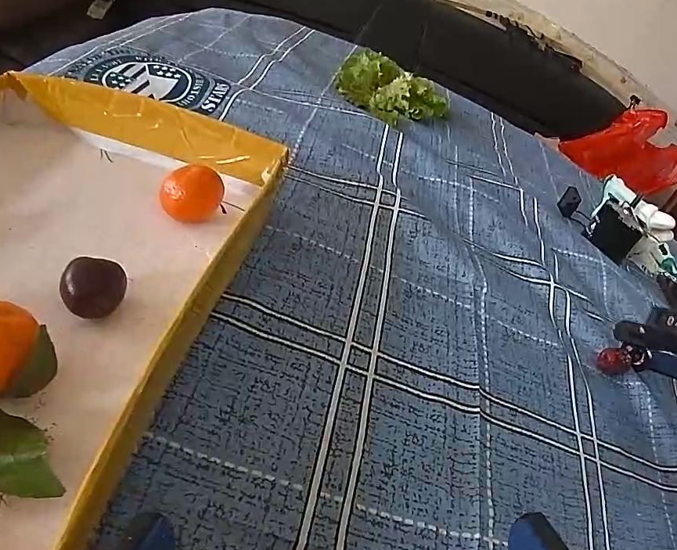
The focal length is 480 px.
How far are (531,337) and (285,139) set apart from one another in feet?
0.782

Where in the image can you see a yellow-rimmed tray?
(203, 296)

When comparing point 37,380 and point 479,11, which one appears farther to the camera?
point 479,11

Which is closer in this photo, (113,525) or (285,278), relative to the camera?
(113,525)

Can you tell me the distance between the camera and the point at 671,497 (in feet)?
0.799

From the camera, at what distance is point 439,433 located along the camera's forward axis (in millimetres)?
216

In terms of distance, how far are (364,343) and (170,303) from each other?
0.099 meters

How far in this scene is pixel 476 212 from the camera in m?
0.395

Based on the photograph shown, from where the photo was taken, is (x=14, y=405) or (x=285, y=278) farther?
(x=285, y=278)

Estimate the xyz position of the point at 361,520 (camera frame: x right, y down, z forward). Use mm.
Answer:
(9, 95, 169)

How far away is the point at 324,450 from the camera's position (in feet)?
0.615

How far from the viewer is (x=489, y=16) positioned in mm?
1462

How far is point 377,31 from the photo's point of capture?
1391mm

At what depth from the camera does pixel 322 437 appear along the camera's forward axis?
192mm

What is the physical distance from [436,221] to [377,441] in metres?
0.207

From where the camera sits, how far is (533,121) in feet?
4.787

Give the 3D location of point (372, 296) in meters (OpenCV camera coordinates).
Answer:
(0.019, 0.012, 0.274)

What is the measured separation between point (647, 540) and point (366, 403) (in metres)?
0.194
